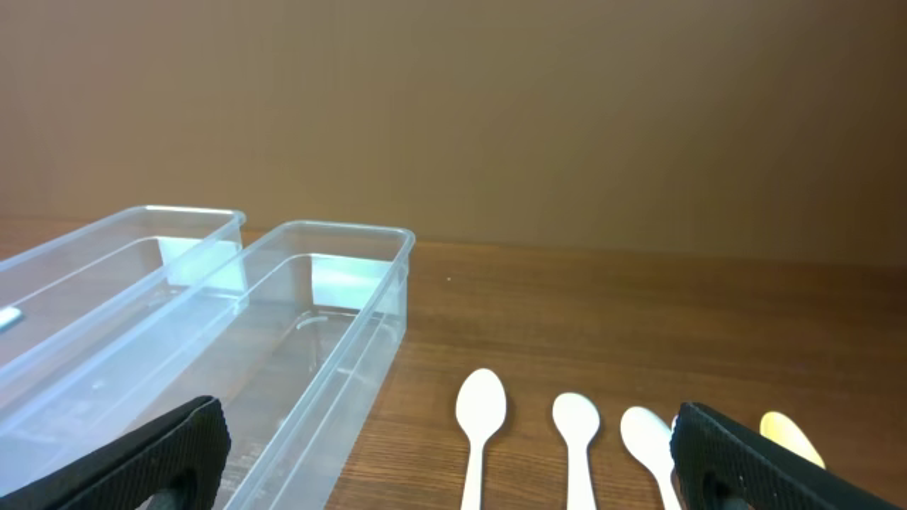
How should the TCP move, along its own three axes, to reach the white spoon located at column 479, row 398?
2.2 cm right, 17.3 cm down and 19.8 cm forward

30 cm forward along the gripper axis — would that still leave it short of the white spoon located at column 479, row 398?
No

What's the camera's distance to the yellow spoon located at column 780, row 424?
Roughly 32.3 cm

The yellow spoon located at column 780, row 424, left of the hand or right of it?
Right

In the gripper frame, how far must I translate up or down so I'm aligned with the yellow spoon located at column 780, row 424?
17.4 cm down

